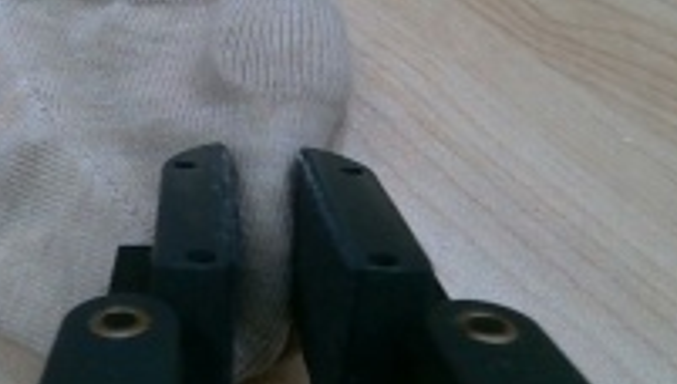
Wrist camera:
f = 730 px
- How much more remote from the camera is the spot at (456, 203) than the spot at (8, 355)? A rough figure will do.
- 4 cm.
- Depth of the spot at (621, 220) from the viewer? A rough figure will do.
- 13 cm.
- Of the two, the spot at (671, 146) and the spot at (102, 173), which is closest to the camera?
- The spot at (102, 173).
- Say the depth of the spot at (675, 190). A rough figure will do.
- 14 cm.
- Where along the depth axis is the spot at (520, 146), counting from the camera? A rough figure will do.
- 14 cm.
